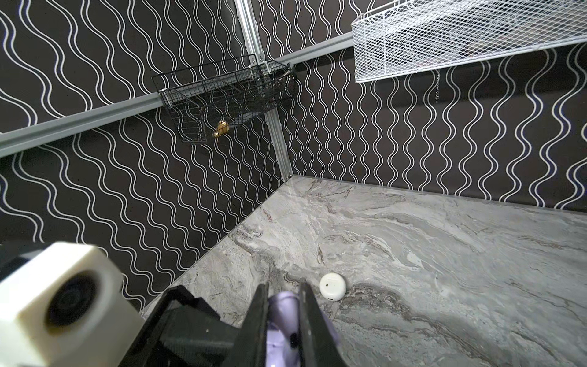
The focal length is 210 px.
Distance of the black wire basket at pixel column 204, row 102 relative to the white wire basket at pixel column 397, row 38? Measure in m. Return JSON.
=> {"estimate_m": 0.494}
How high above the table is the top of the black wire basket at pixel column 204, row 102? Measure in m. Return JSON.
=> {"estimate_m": 0.421}
